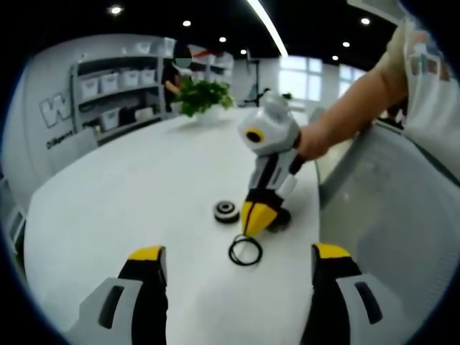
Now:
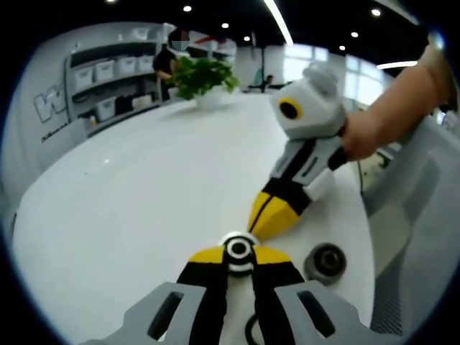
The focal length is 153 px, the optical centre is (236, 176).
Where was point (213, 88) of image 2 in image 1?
[211, 106]
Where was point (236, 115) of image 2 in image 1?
[231, 130]
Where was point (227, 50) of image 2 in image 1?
[224, 64]
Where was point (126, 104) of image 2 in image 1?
[130, 116]
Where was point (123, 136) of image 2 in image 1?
[136, 146]
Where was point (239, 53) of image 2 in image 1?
[236, 67]
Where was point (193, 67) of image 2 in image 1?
[195, 88]
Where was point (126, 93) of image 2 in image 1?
[129, 105]
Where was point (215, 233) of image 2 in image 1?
[212, 203]
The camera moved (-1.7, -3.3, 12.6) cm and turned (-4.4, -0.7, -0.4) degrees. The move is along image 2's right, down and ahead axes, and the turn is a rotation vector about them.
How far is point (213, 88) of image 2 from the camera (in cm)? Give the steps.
Match in image 1: (211, 106)
Lens distortion: too large to triangulate
Estimated depth ≈ 64.7 cm
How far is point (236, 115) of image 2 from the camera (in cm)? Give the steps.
Match in image 1: (231, 130)
Lens distortion: small
Without the rotation = (231, 130) rotated by (4.4, 0.7, 0.4) degrees = (233, 117)
Disparity in x = 233 − 236 = -3 px, too small to triangulate
Estimated depth ≈ 60.1 cm
